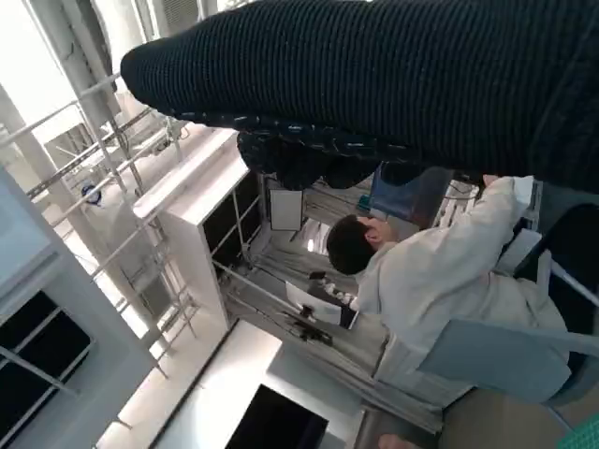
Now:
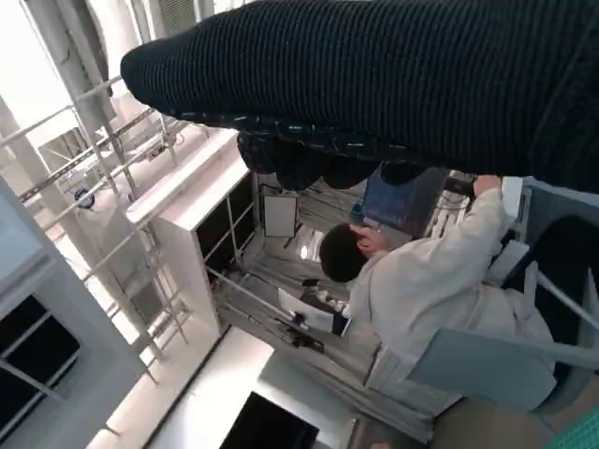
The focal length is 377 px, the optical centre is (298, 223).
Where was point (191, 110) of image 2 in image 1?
on the gripper
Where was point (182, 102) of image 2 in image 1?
on the gripper
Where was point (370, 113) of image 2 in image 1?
on the gripper
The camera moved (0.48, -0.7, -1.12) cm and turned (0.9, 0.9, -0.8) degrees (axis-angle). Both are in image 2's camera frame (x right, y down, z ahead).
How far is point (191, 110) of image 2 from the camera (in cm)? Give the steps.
Match in image 1: it moves with the camera, so can't triangulate
Depth ≈ 8.4 cm
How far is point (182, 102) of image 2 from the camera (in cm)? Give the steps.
Match in image 1: it moves with the camera, so can't triangulate
Depth ≈ 8.3 cm
